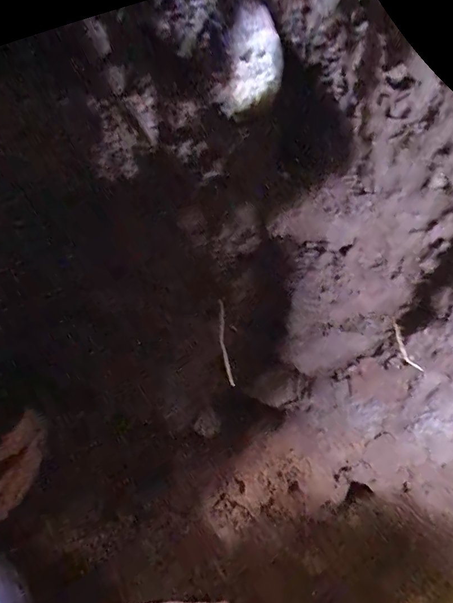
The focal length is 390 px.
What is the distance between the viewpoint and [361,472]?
46.6 centimetres

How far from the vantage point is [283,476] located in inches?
19.30

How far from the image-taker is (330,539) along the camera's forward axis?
0.506 meters

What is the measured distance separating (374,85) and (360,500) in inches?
19.07

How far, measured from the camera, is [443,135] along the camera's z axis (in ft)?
0.850

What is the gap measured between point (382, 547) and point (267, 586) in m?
0.152

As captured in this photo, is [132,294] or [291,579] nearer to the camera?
[132,294]

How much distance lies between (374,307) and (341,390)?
129 mm

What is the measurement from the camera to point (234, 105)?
0.207m

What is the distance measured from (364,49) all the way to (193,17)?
4.12 inches

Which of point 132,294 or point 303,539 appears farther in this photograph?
point 303,539

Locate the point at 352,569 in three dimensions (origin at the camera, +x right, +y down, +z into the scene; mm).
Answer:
(156, 332, 494)

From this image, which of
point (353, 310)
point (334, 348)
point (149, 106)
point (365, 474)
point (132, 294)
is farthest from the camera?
point (365, 474)

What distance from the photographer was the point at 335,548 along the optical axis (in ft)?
1.648

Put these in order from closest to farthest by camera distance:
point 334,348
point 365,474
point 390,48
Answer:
point 390,48
point 334,348
point 365,474

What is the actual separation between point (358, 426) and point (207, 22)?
0.390 meters

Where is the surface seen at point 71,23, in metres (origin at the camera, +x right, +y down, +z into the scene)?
(-0.069, -0.125, 0.174)

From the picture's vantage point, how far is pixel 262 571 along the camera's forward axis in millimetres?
494

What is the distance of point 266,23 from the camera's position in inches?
8.11

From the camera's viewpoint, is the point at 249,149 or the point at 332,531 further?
the point at 332,531

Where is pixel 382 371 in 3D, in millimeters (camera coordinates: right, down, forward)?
(156, 70, 395)

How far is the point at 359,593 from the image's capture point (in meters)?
0.487

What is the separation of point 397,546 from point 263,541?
0.167 m
